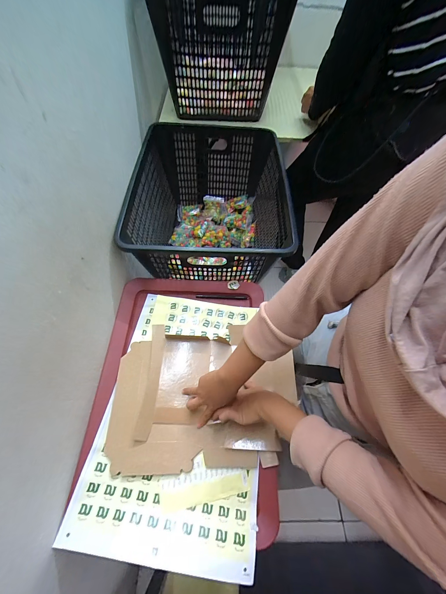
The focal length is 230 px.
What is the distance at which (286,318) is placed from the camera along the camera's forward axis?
304 millimetres

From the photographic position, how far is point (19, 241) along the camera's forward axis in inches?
11.13

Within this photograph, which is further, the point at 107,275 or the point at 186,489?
the point at 107,275

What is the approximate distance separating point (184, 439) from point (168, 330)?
9.23 inches

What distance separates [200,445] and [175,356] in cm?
18.7

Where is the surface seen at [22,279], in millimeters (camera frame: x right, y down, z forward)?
(-251, -21, 286)

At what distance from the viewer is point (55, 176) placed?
0.347 meters

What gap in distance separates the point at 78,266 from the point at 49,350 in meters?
0.149

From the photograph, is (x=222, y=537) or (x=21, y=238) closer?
(x=21, y=238)

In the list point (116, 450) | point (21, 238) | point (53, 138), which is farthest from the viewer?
point (116, 450)

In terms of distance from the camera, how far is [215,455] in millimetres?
447

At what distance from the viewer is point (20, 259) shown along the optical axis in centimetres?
28.4

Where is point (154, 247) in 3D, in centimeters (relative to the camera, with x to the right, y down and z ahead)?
(-15.1, -10.9, 50.5)

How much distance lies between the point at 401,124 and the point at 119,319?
80.7 cm

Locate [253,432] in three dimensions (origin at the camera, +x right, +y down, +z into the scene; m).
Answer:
(0.059, 0.266, 0.447)

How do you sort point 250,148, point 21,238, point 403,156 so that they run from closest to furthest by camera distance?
point 21,238, point 403,156, point 250,148

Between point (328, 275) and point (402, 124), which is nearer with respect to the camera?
point (328, 275)

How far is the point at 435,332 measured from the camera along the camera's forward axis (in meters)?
0.186

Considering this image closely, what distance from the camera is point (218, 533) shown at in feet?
1.281

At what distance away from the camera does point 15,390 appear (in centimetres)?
28.4

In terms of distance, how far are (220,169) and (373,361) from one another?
91.6cm

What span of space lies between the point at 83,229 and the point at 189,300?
0.281m

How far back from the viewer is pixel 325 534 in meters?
0.873
